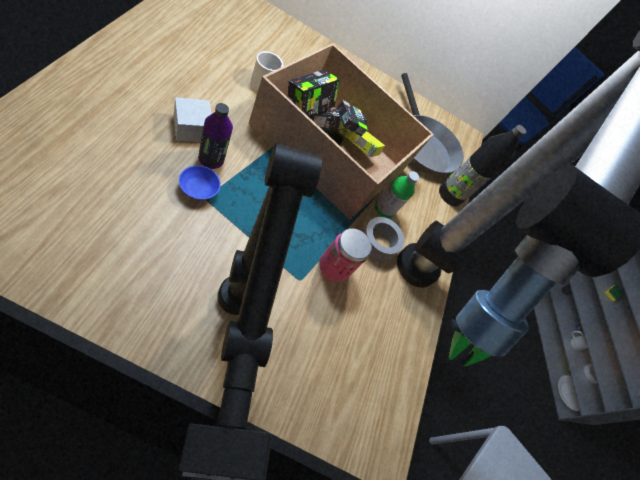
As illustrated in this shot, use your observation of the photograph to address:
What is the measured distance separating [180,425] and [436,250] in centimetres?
69.2

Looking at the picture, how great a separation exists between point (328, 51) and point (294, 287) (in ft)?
2.341

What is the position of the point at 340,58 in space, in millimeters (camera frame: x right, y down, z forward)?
(60, -534, 1240)

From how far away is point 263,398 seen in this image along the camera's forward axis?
860mm

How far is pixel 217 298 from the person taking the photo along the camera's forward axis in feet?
3.022

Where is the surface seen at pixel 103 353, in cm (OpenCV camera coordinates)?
(-34.4, 18.0, 67.0)

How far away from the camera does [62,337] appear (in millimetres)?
660

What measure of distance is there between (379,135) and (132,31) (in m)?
0.781

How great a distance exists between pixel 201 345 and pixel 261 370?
0.135 m

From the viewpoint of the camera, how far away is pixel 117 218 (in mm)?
933

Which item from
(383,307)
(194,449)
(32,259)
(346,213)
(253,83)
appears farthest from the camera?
(253,83)

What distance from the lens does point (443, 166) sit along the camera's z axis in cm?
140.7

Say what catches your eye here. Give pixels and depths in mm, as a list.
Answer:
- jar (345,255): 946 mm
- bowl (199,182): 1045 mm
- bottle (396,195): 1129 mm
- box (313,92): 1098 mm

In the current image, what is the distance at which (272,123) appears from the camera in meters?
1.137

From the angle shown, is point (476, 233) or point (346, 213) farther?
point (346, 213)

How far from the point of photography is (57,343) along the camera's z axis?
68.0 cm

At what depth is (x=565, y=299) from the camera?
2447mm

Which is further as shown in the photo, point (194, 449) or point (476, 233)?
point (476, 233)
